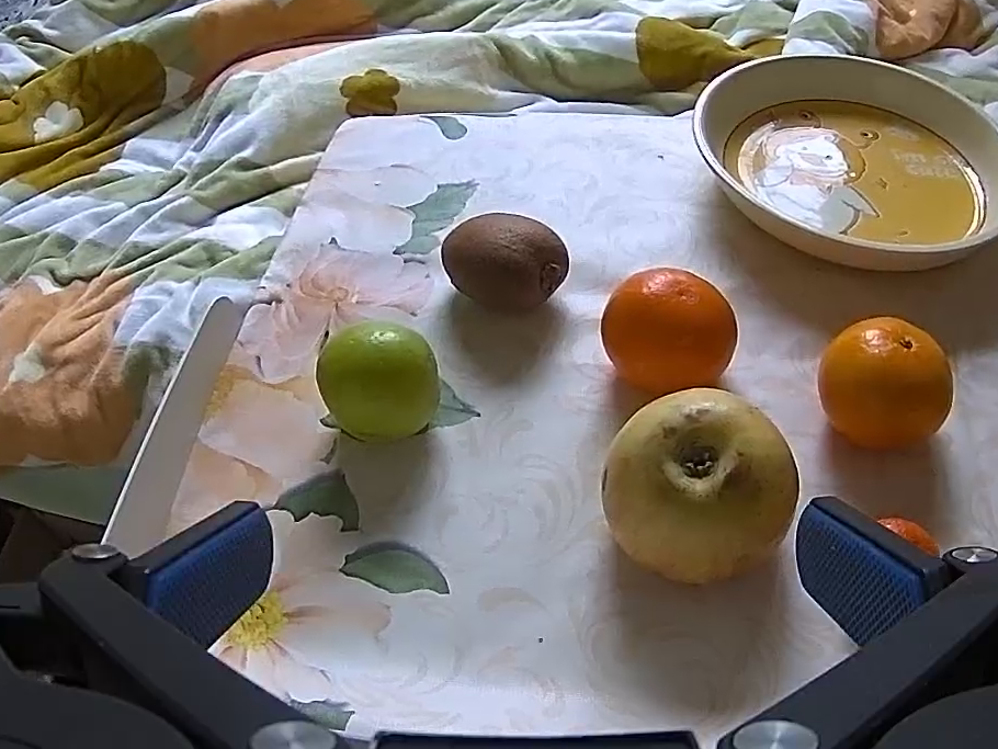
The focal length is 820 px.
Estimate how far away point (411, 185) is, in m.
0.476
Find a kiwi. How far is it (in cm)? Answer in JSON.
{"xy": [506, 261], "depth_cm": 37.1}
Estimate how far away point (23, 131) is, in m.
0.849
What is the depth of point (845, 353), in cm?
31.6
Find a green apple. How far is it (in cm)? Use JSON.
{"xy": [377, 375], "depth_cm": 32.2}
